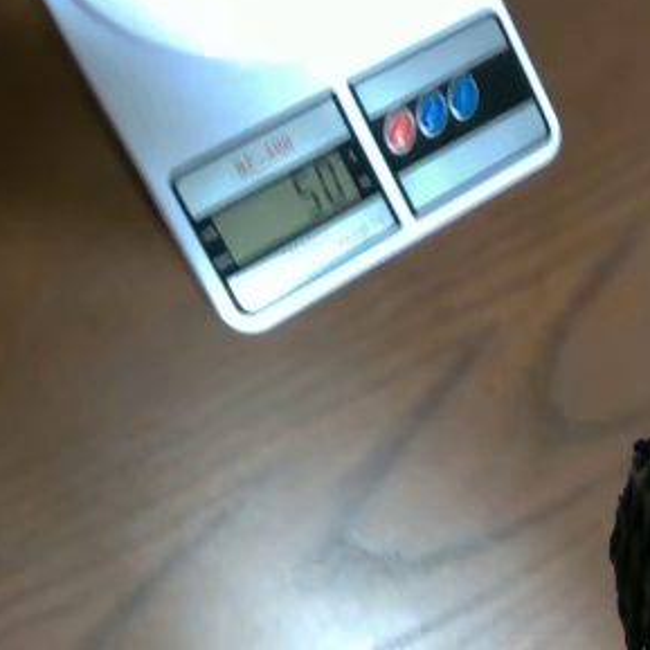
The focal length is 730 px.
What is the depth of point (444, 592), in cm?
27.0
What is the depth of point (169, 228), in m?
0.24
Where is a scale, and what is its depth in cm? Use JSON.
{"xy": [318, 91], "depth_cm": 25.7}
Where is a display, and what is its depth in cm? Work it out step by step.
Position in the image: (313, 192)
Edges: (226, 241), (350, 173)
Apparent size = √((350 - 226)² + (241 - 173)²) = 141 px
Physical size ≈ 5.1 cm
Distance from the camera = focal length × physical size / apparent size = 730 × 5.1 / 141 = 26.4 cm
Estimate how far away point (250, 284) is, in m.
0.25
